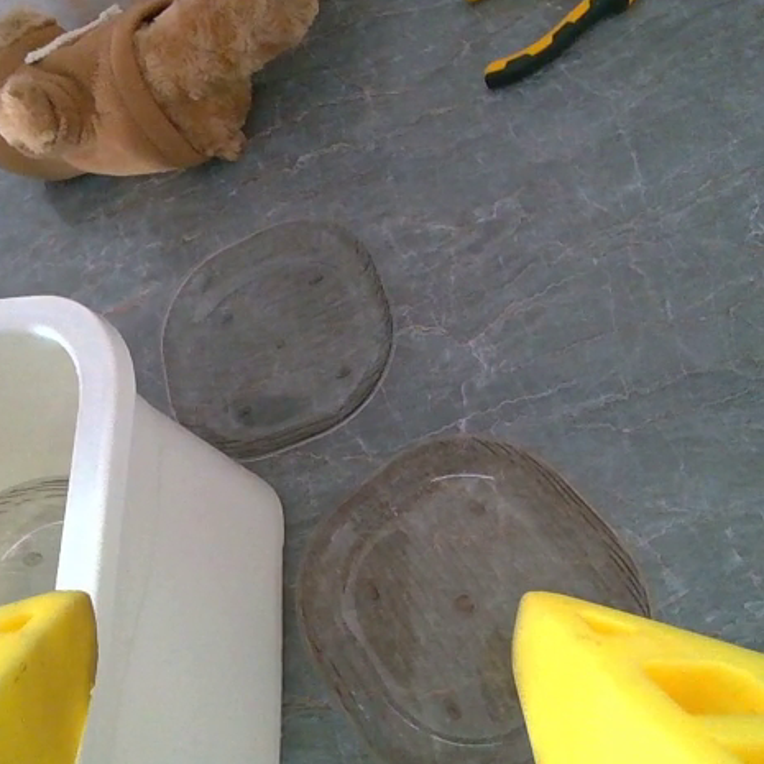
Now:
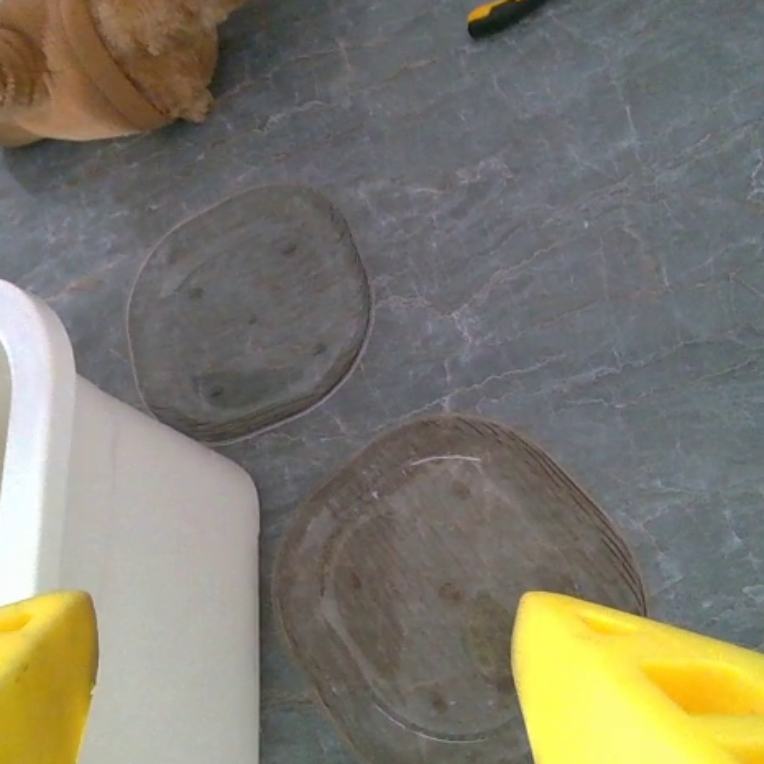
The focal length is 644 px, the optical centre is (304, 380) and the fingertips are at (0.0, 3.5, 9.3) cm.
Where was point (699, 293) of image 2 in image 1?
[701, 326]
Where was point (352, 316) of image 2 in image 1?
[374, 342]
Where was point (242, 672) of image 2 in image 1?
[264, 677]
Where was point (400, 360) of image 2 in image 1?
[419, 384]
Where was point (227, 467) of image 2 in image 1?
[255, 482]
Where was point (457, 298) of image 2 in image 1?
[474, 327]
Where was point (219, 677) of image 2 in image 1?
[246, 678]
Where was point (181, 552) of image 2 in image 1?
[215, 556]
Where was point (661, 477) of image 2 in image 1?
[666, 497]
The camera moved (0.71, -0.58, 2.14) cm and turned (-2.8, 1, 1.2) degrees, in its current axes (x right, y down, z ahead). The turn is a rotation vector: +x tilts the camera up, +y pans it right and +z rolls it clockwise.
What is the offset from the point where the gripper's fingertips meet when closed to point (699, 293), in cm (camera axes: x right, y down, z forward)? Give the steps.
In image 1: (701, 326)
Lens distortion: small
Corrected for the turn = (701, 326) rotated by (2.8, -1, -1.2) degrees = (686, 287)
Disparity in x = 686 - 699 = -13 px
Pixels from centre = 686 - 304 = 382 px
Depth = (focal length × move right - pixels from centre × move ahead) / disparity = (644 × 0.71 - 382 × 2.14) / (-13) = (457.24 - 817.48) / (-13) = -360.24 / (-13) = 27.7 cm
Right of the camera ≈ 17.2 cm
Down from the camera ≈ -3.8 cm
Offset = (right, down, depth) - fingertips = (17.2, -3.8, 27.7) - (0.0, 3.5, 9.3) = (17.2, -7.3, 18.4) cm
Would the fingertips close on that exact spot? no
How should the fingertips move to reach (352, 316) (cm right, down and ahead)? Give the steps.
In image 1: (374, 342)
Lens distortion: small
Corrected for the turn = (374, 342) rotated by (2.8, -1, -1.2) degrees = (362, 309)
Disparity in x = 362 - 352 = 10 px
Pixels from centre = 362 - 304 = 58 px
Depth = (focal length × move right - pixels from centre × move ahead) / disparity = (644 × 0.71 - 58 × 2.14) / 10 = (457.24 - 124.12) / 10 = 333.12 / 10 = 33.3 cm
Right of the camera = (x - centre x) × depth / focal length = (352 - 304) × 33.3 / 644 = 2.5 cm
Down from the camera = (y - centre y) × depth / focal length = (316 - 380) × 33.3 / 644 = -3.3 cm
Offset = (right, down, depth) - fingertips = (2.5, -3.3, 33.3) - (0.0, 3.5, 9.3) = (2.5, -6.8, 24.0) cm
Would the fingertips close on that exact spot? no
